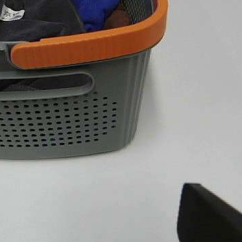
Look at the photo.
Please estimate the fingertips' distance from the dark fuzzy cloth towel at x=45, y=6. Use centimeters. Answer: 43.5
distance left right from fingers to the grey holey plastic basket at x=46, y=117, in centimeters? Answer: 3.1 left
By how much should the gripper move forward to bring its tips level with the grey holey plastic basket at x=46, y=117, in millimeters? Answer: 237
